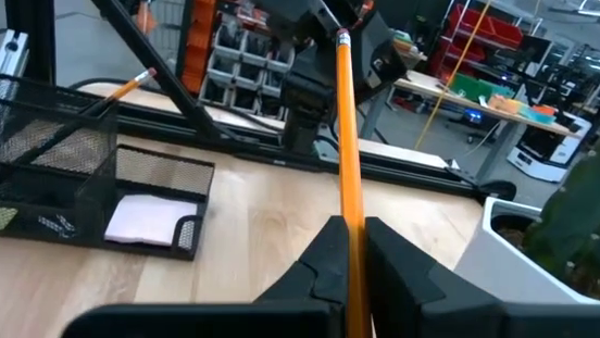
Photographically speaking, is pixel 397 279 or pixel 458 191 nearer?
pixel 397 279

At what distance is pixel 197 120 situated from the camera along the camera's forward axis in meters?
0.51

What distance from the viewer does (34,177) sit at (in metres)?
0.34

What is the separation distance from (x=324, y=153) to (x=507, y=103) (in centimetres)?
233.7

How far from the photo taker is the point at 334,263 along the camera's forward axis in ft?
0.24

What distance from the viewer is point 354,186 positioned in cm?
11.4

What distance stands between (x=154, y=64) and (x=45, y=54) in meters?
0.13

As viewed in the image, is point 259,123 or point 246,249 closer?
point 246,249

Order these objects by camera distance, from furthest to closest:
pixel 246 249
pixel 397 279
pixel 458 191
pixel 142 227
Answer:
pixel 458 191 > pixel 246 249 > pixel 142 227 > pixel 397 279

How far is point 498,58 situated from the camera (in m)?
3.69

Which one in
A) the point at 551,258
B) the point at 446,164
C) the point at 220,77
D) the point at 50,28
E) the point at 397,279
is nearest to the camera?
the point at 397,279

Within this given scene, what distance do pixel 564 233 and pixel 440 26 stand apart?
15.016ft

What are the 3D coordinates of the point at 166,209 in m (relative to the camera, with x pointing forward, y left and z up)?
(0.375, 0.139, -0.042)

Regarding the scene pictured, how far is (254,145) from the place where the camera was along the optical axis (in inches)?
21.43

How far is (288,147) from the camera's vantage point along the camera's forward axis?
0.56 meters

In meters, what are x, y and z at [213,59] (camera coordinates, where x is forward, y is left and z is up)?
(2.081, 0.502, 0.640)

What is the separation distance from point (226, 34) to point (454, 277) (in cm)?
218.3

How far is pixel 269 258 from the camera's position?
37.1 centimetres

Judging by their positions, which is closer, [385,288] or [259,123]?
[385,288]

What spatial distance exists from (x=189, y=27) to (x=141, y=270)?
7.301ft

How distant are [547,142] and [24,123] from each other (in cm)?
427.0

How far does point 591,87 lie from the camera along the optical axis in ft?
11.63

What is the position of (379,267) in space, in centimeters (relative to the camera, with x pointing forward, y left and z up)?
(7.7, -1.8, -2.2)
